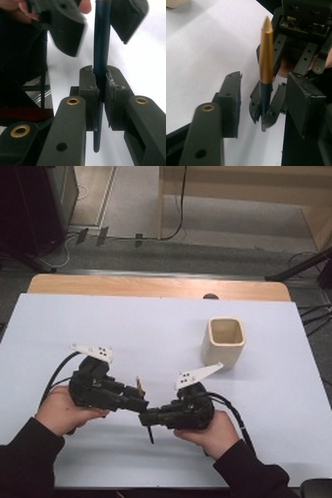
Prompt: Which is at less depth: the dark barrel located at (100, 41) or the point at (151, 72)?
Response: dark barrel located at (100, 41)

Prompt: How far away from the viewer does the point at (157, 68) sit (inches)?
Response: 7

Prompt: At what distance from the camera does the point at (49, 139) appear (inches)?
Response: 2

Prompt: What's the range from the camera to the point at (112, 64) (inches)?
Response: 9

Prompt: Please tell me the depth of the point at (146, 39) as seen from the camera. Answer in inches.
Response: 8

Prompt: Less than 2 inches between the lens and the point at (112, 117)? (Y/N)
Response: N

